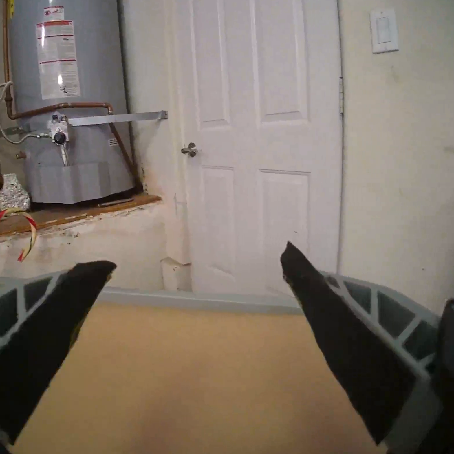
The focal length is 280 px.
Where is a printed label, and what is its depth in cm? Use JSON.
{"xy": [56, 42], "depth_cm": 128.0}
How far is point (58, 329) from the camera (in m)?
0.076
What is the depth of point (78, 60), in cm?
133.8
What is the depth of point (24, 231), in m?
1.145
